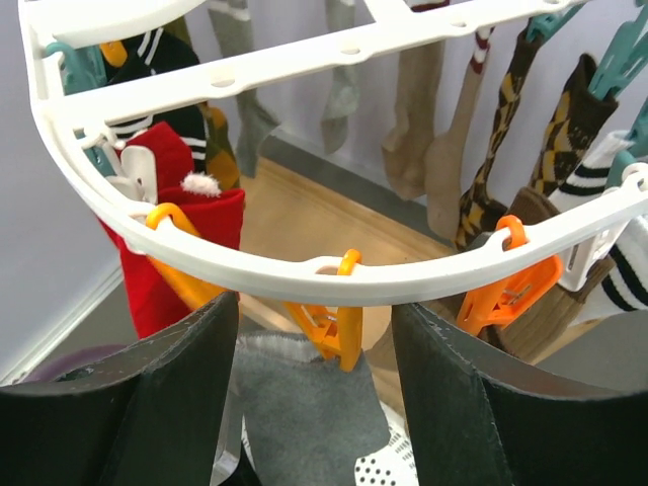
If you swept your eyes up from the bottom edge of the picture, which of the orange clip at (194, 291) or the teal clip at (624, 60) would you come to first? Answer in JSON.

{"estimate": "the orange clip"}

Once the picture is given a quarter turn to the left, is the orange clip at (194, 291) positioned higher or lower than the teal clip at (624, 60)? Answer in JSON.

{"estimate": "lower"}

In a mirrored copy of this image, which would be further left, the orange clip at (194, 291) or the teal clip at (624, 60)? Answer in JSON.

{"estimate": "the teal clip"}

If you ran a tape measure from the lens to each object, which of the teal clip at (624, 60) or the orange clip at (194, 291) would give the larger reading? Answer in JSON.

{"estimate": "the teal clip"}

